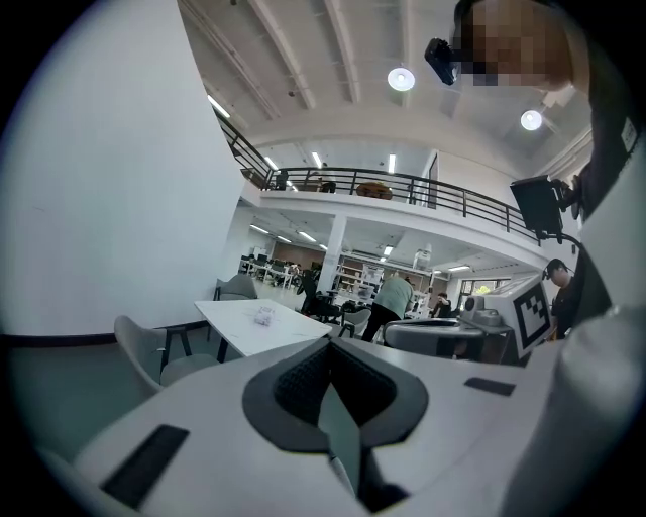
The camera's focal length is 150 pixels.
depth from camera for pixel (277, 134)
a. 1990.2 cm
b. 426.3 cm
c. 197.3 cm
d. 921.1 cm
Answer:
b
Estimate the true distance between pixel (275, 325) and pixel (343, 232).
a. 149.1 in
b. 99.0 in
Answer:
b
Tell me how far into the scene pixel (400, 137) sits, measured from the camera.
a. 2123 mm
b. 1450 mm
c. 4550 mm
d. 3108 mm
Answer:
d
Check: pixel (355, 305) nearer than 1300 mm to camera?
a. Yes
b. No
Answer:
b
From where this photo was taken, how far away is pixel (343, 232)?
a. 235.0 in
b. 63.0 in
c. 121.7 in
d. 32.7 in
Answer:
c
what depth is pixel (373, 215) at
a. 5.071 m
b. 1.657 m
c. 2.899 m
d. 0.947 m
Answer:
c
